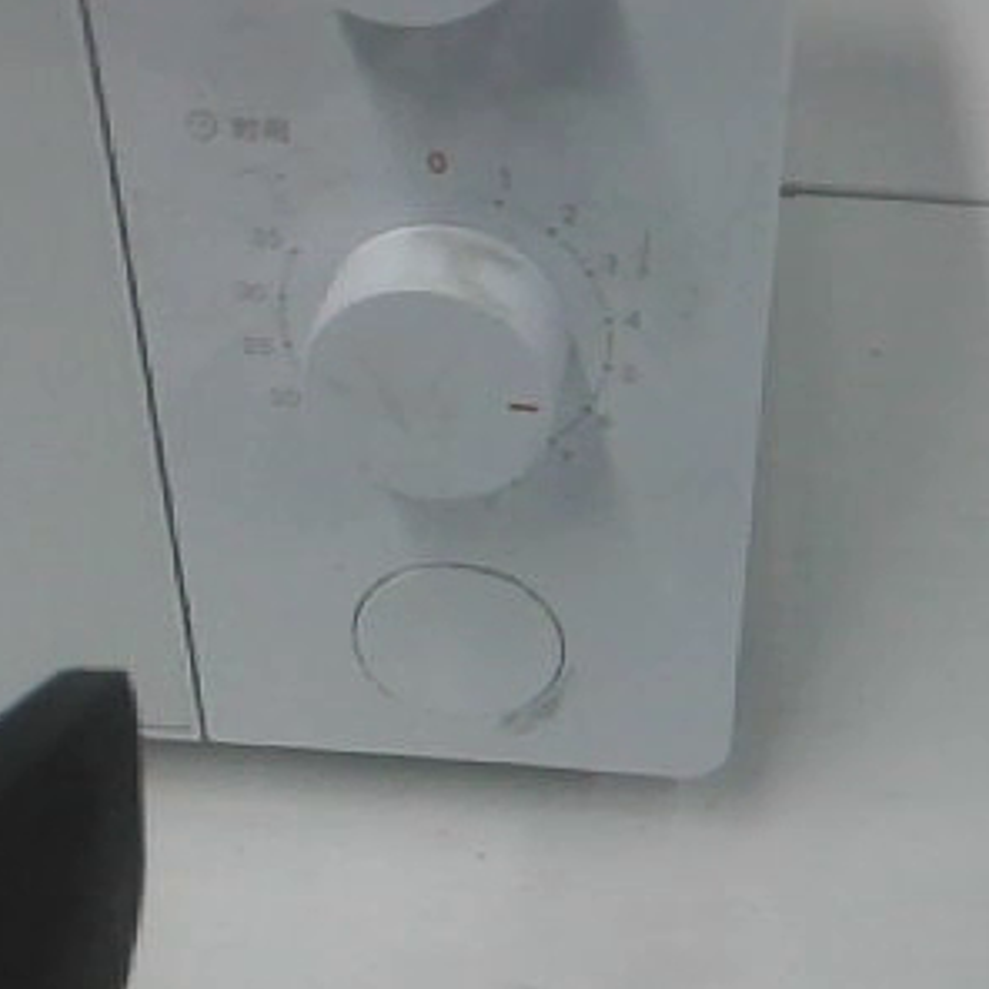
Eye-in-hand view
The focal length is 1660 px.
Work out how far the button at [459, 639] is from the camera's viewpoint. approx. 27.5 cm
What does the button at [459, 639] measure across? approx. 3.5 cm
